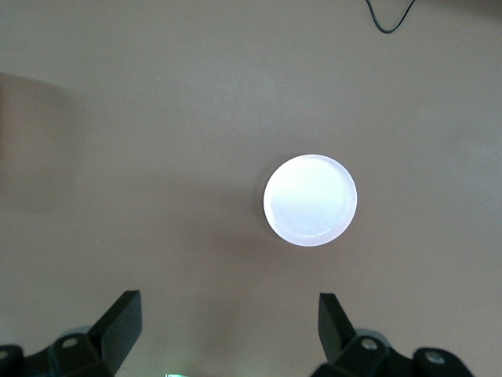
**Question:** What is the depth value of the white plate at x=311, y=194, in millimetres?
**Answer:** ~606 mm

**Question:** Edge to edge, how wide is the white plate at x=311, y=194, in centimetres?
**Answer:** ~18.2 cm

